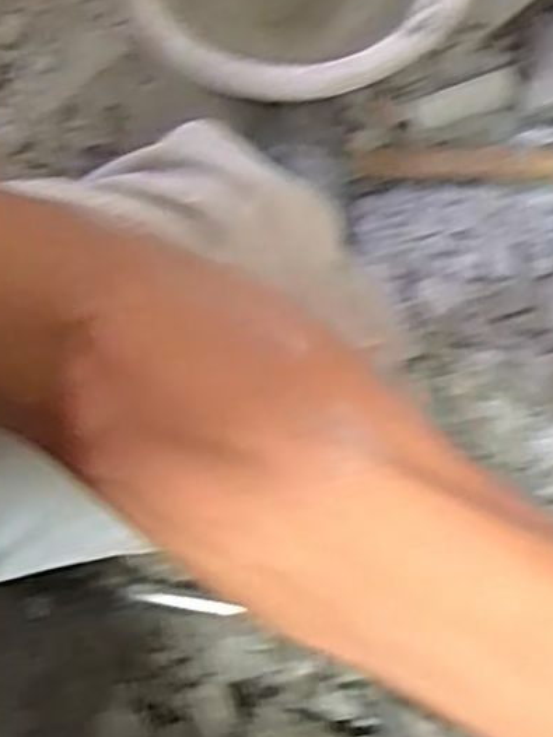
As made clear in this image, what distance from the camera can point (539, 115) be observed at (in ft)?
2.58

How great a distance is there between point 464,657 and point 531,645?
0.72 inches

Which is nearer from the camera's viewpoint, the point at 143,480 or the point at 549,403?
the point at 143,480

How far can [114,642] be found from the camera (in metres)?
0.66

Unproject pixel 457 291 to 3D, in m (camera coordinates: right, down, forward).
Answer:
(0.130, -0.056, 0.745)

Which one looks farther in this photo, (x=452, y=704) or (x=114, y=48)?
(x=114, y=48)

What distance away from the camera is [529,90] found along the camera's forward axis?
2.550 feet

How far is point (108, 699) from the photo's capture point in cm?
65.1

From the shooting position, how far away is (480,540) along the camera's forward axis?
0.28 m

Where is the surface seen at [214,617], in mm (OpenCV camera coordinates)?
(-39, 156, 664)

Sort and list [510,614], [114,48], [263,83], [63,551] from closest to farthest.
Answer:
[510,614], [63,551], [263,83], [114,48]

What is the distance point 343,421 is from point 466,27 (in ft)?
2.02

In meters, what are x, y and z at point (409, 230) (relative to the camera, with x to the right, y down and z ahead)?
(0.099, -0.103, 0.761)

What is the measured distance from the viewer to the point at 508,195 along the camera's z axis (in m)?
0.76

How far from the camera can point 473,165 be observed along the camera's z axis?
2.474 ft

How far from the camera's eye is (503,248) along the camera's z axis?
0.75 meters

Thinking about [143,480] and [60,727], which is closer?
[143,480]

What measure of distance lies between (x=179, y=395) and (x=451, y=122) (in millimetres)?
564

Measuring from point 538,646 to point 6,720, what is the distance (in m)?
0.47

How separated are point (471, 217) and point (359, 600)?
1.694ft

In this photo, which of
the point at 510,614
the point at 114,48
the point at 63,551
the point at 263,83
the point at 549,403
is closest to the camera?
the point at 510,614

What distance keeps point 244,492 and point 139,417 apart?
0.04 m

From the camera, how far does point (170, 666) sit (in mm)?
658
